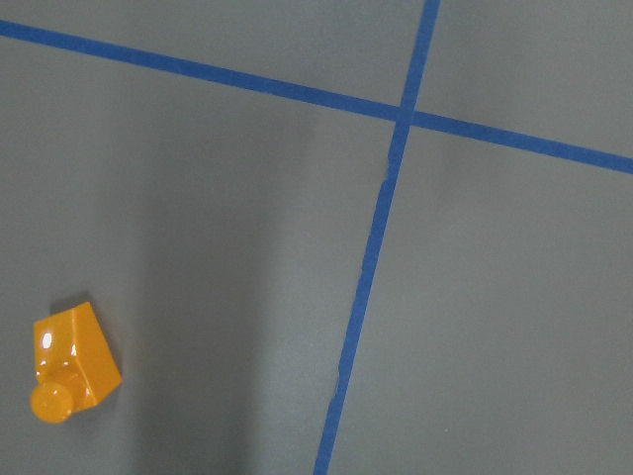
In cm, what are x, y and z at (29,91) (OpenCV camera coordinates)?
(-19.3, -9.7, 30.5)

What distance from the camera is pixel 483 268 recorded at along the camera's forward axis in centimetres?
31.6

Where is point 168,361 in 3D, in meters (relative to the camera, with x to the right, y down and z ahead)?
(-0.106, 0.090, 0.326)

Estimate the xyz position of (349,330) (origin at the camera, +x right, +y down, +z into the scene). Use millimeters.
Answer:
(22, 66, 322)

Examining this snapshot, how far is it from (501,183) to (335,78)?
0.433ft

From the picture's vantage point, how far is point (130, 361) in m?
0.327

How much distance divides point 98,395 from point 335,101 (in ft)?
0.816

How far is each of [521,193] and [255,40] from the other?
20.5cm

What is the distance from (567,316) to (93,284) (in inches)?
13.09

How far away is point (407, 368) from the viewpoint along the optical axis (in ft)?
1.066

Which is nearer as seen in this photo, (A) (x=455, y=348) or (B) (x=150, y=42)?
(B) (x=150, y=42)

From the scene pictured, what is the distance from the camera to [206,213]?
12.35 inches

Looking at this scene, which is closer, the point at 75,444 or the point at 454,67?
the point at 454,67

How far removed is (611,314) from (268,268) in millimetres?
242

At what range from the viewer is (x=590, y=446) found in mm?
330

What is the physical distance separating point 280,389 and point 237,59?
229 mm

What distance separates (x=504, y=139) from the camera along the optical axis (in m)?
0.306

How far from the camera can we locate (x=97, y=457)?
335 mm

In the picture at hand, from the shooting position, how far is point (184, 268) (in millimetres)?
318

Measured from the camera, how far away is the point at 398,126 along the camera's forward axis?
1.003ft

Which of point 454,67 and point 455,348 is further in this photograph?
point 455,348
